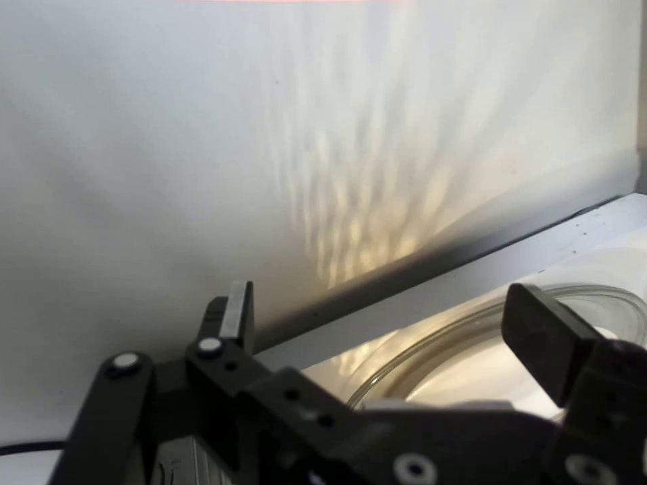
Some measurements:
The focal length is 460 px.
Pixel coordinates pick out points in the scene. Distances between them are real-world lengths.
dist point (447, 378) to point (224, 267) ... 19.1 centimeters.
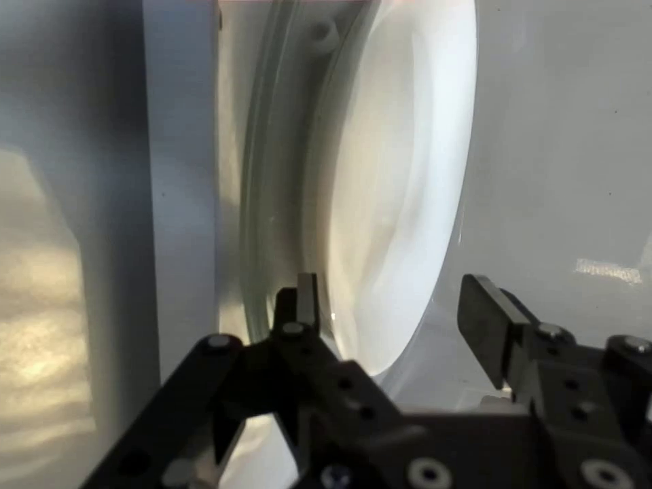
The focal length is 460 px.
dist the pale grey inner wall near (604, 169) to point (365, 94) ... 22.5 centimeters.
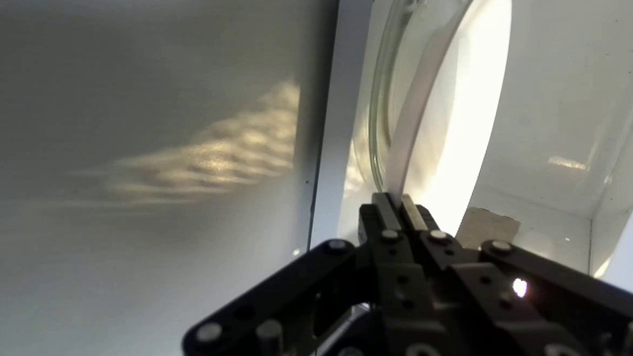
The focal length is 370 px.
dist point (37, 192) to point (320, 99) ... 20.4 centimeters.
